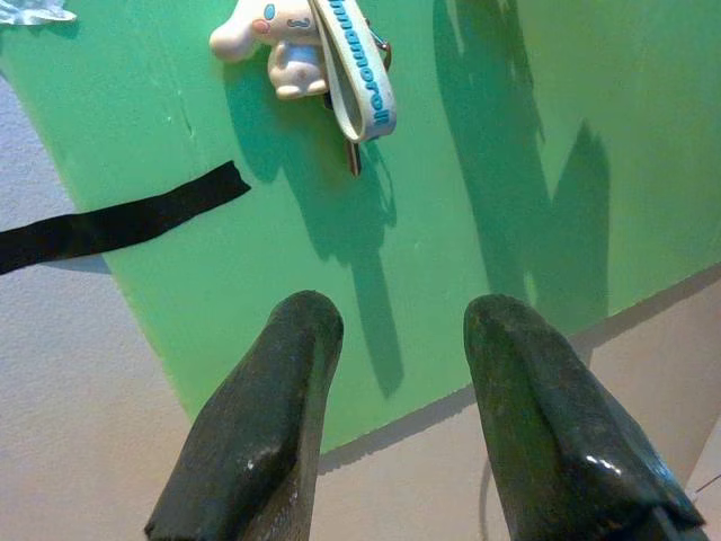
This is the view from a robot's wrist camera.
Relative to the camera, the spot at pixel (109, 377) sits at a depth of 8 inches.
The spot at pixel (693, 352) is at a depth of 20 inches.
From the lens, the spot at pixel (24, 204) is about 7 inches away.
